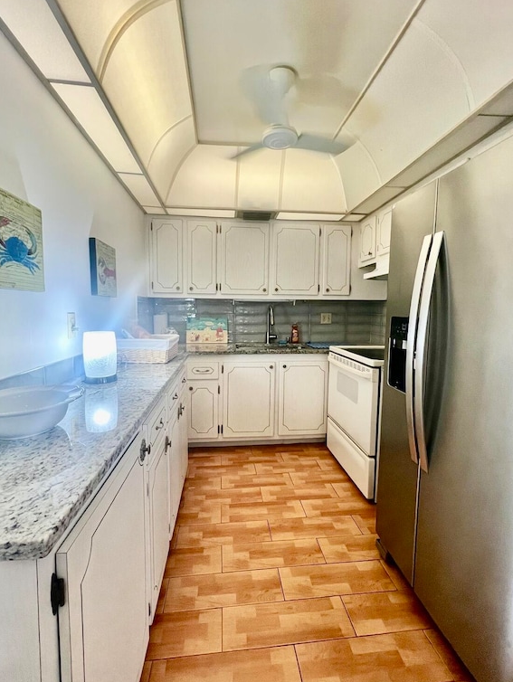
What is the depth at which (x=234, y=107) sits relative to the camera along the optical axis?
1.81 m

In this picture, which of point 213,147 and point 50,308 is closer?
point 50,308

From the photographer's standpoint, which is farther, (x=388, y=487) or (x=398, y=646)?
(x=388, y=487)

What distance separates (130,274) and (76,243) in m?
0.93

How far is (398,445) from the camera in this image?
1470mm

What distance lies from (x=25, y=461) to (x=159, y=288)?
2.36m

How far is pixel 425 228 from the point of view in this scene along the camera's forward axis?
1237 mm

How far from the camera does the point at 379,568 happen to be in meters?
1.60

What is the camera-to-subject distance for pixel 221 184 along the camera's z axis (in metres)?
2.54

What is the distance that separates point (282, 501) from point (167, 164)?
2.47 m

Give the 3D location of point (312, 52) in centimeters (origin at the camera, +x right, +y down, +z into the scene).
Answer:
(26, -133, 141)

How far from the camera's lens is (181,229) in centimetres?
289

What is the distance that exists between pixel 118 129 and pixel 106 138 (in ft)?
0.43

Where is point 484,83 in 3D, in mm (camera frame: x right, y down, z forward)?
(934, -1058, 1274)

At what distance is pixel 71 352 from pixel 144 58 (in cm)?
136

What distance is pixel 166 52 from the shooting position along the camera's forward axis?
4.53ft

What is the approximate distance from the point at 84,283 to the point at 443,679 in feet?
7.16

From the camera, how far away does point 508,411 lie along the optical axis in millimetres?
912

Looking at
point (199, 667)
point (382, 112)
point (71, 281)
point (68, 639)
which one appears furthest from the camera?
point (382, 112)

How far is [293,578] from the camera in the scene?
1.52m

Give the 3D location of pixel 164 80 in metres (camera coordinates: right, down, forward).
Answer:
(-0.46, -1.31, 1.53)

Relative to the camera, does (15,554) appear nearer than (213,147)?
Yes

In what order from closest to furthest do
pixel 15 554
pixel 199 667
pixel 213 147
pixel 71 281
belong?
pixel 15 554, pixel 199 667, pixel 71 281, pixel 213 147
